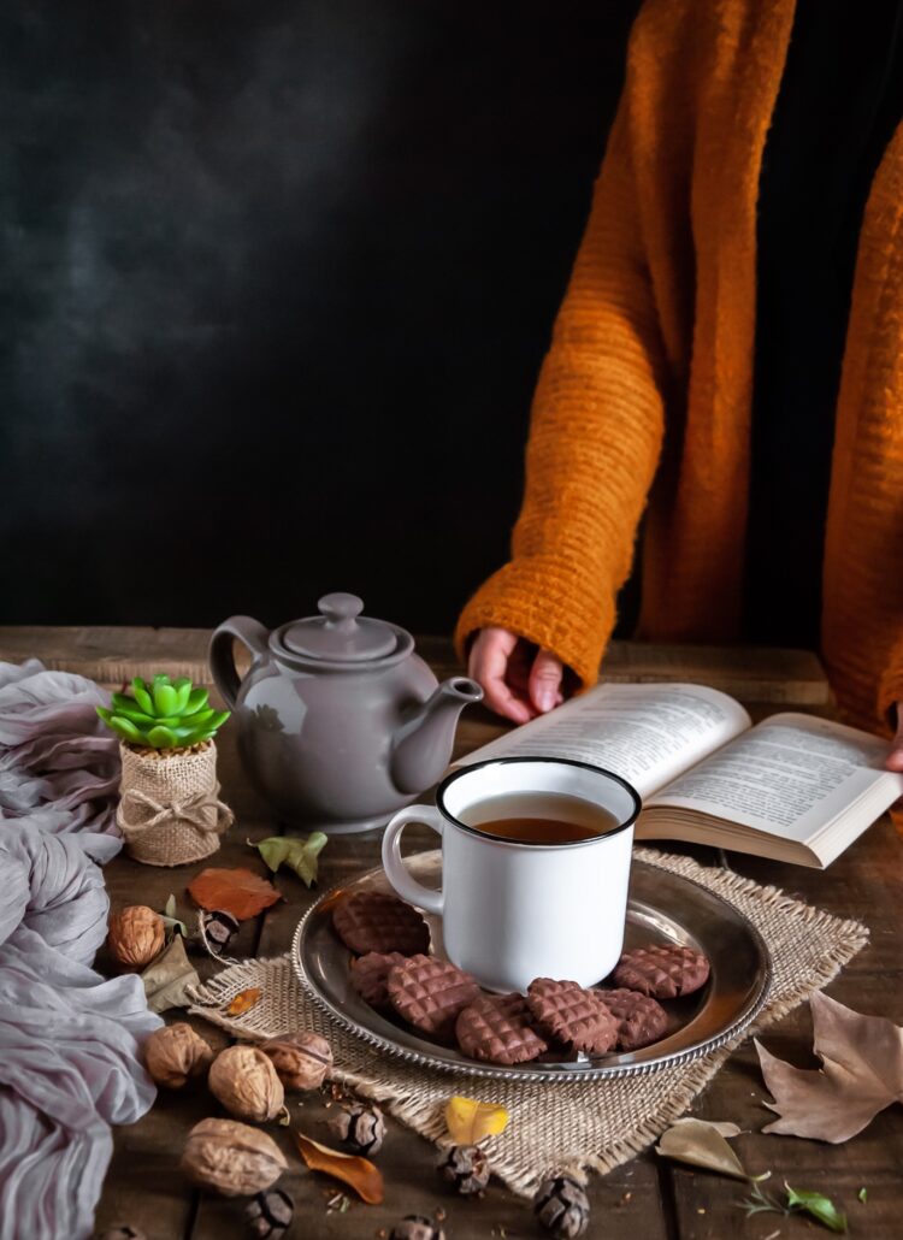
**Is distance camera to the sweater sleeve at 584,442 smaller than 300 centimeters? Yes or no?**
Yes

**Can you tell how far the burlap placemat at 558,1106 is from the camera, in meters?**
The depth is 0.748 meters.

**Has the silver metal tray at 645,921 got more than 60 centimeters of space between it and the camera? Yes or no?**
Yes

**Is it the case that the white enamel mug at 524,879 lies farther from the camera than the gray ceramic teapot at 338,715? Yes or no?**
No

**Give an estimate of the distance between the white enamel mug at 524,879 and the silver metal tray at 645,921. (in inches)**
My estimate is 4.0 inches.

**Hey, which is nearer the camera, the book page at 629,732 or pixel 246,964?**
pixel 246,964

